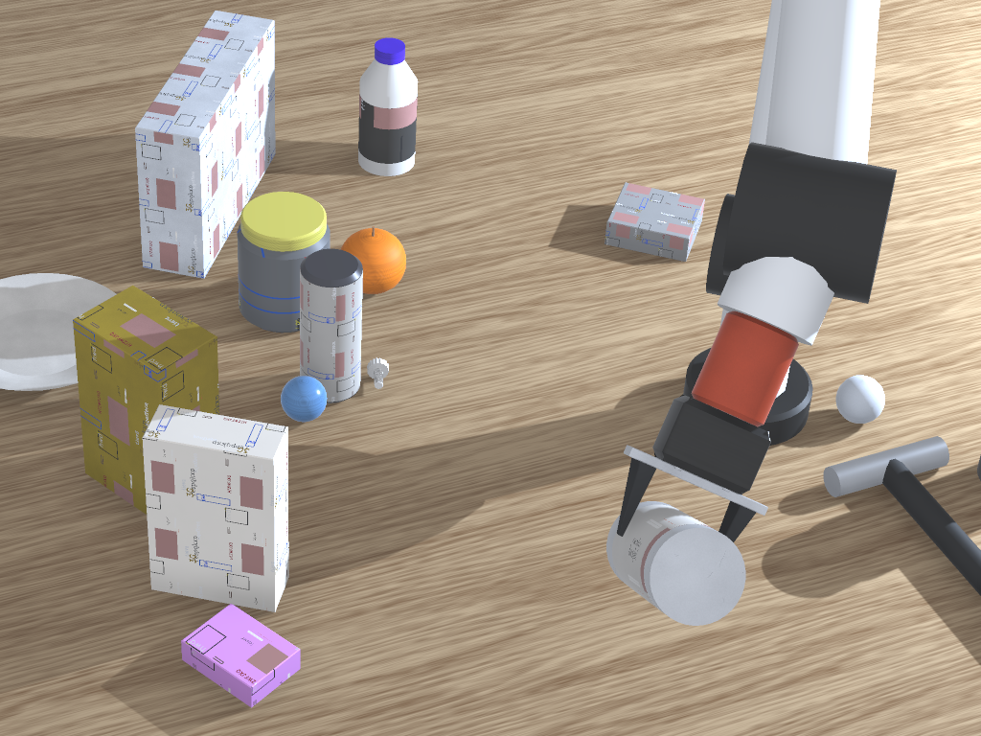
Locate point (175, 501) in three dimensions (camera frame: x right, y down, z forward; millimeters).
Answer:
(-238, 101, 1636)

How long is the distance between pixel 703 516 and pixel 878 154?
61.3cm

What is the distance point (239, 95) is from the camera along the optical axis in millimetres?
2028

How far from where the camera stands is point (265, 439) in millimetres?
1608

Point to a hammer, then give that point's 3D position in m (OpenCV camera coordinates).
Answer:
(912, 495), at (0.352, 0.107, 1.805)

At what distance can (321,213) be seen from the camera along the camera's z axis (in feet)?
6.341

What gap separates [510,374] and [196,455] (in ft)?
1.357

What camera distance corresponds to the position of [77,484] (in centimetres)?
179.3

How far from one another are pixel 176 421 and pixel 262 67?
57.4 centimetres

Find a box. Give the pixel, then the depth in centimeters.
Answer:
(206, 144), 195.0 centimeters

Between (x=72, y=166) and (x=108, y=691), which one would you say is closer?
(x=108, y=691)

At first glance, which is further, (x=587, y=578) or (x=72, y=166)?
(x=72, y=166)

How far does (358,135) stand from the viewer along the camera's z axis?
217.5 centimetres

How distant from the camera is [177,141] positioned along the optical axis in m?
1.933

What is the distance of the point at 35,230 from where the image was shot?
2069 mm

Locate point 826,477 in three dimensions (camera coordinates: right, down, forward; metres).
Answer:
(0.285, 0.093, 1.835)

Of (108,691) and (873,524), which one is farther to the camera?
(873,524)

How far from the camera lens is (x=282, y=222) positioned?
1.918m

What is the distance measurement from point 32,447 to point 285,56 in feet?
2.230
